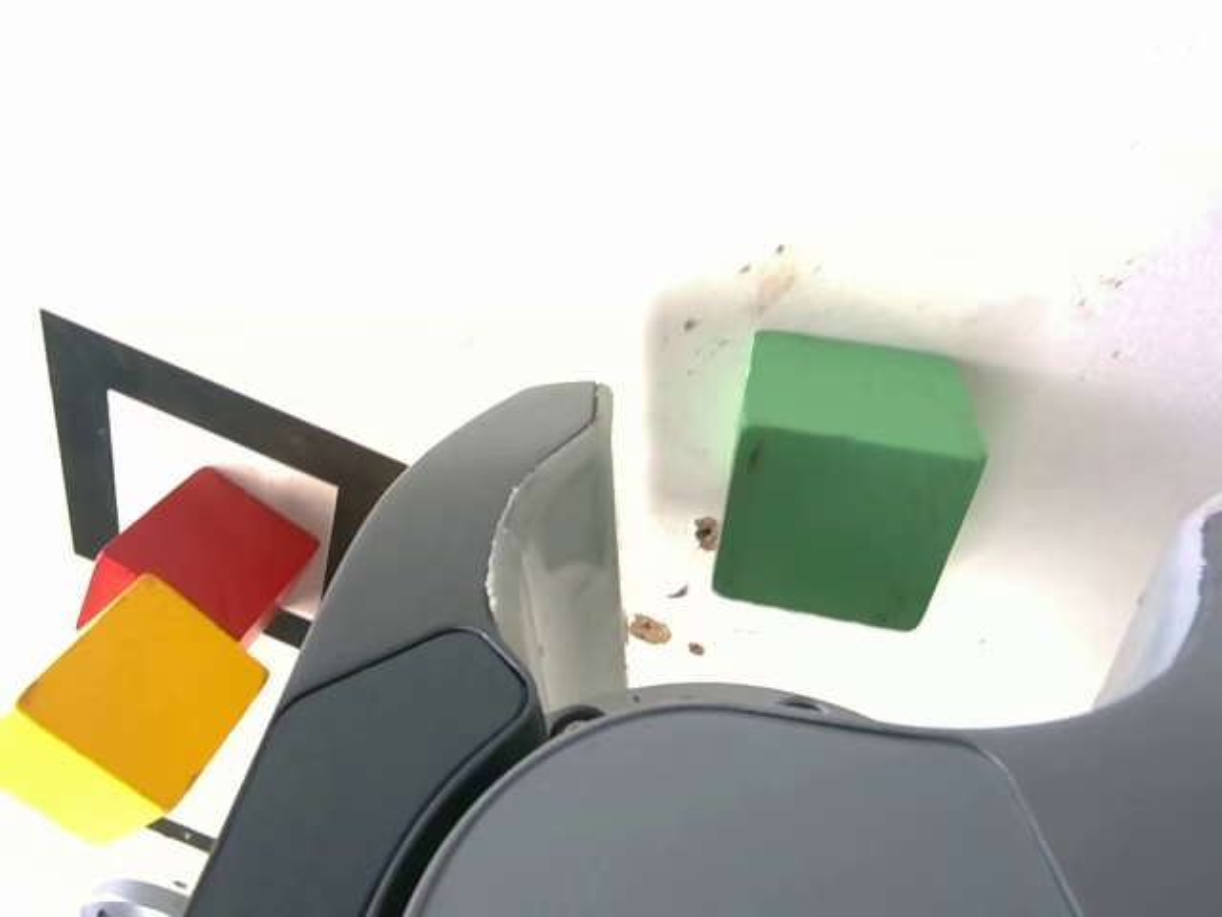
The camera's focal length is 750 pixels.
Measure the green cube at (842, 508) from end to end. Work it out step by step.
True size ≈ 5.5 cm
Edge pixels: (826, 616), (868, 342)
Size in the image = √((868 - 826)² + (616 - 342)²) = 277 px
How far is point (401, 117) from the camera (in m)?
0.149
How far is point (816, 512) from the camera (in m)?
0.131
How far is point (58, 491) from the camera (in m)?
0.236
